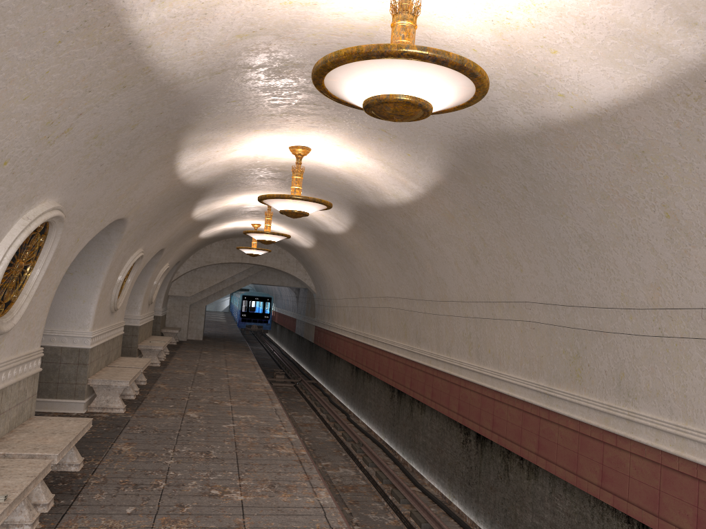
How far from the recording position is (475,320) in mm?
8881

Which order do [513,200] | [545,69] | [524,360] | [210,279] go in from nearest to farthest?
1. [545,69]
2. [513,200]
3. [524,360]
4. [210,279]

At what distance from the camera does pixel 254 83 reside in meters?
5.48

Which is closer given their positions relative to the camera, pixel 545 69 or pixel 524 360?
pixel 545 69

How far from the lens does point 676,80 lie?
146 inches

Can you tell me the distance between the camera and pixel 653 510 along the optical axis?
5.19 meters

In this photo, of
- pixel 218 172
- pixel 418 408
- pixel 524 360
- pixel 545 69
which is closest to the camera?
pixel 545 69

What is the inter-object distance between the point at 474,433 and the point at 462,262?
2.55 meters

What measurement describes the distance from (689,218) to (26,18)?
433 centimetres

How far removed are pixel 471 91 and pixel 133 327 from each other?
44.0ft

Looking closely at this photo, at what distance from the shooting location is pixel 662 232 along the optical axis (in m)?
4.75

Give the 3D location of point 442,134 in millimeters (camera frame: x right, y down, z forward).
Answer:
(912, -1328, 6249)

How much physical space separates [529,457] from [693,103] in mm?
4797

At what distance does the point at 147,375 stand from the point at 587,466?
403 inches

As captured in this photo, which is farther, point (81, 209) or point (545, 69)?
point (81, 209)

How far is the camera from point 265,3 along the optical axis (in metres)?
3.95

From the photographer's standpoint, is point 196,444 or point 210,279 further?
point 210,279

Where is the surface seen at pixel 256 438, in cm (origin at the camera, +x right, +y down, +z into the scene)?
(-134, 242, 851)

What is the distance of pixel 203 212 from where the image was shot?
1285 centimetres

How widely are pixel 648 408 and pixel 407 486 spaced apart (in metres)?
5.04

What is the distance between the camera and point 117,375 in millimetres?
9869

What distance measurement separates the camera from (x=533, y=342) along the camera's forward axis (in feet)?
23.8

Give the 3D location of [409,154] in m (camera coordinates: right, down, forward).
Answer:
(0.67, -1.30, 7.22)
